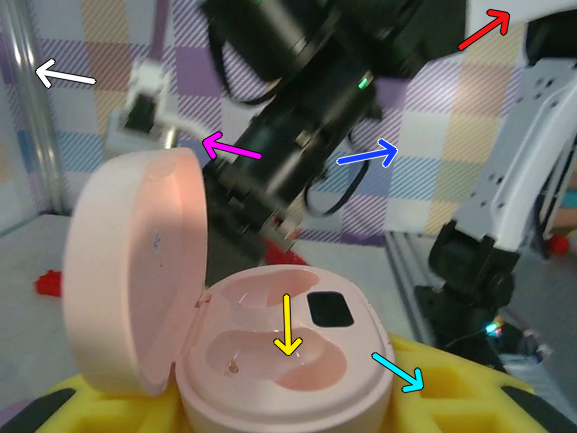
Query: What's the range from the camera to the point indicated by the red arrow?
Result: The point indicated by the red arrow sits about 259 mm away.
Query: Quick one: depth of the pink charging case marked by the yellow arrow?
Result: 63 mm from the camera.
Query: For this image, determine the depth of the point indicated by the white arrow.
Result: Around 693 mm.
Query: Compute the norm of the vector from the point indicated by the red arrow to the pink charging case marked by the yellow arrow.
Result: That's roughly 308 mm.
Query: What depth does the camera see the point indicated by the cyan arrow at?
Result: That's 69 mm.
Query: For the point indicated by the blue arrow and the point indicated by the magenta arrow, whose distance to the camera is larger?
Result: The point indicated by the blue arrow is farther.
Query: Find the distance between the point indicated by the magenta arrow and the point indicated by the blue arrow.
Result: About 562 mm, straight-line.
